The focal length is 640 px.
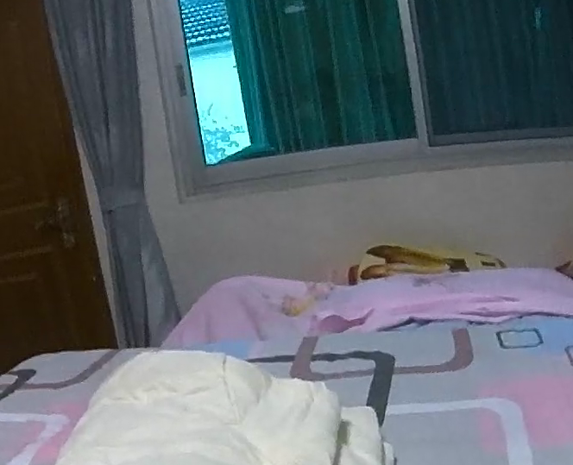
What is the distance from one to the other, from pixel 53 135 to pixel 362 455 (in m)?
2.00

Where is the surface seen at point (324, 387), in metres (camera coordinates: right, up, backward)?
(0.034, -0.140, -0.570)

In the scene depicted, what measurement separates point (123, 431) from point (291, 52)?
6.212 feet

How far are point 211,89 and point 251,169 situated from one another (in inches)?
12.99

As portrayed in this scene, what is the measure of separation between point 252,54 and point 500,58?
86.8cm

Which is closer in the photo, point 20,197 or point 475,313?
point 475,313

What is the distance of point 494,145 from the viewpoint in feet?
7.07

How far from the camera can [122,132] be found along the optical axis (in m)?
2.11

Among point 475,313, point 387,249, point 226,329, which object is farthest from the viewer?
point 387,249

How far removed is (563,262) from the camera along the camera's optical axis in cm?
213.7

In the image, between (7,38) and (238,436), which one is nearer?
(238,436)

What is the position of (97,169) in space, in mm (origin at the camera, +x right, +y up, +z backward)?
(-636, 229, -2119)

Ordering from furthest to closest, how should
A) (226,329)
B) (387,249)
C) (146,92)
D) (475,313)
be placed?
(146,92), (387,249), (226,329), (475,313)

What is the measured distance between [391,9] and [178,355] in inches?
72.60

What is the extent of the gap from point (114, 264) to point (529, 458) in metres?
1.82

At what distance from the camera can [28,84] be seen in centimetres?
220.0

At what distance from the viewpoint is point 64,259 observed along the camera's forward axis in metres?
2.27

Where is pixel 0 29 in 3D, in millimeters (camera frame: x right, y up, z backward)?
(-1053, 809, -2181)

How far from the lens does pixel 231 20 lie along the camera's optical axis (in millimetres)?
2216

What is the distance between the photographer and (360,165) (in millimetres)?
2208

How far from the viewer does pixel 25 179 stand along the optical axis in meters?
2.25

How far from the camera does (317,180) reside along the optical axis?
2220 mm
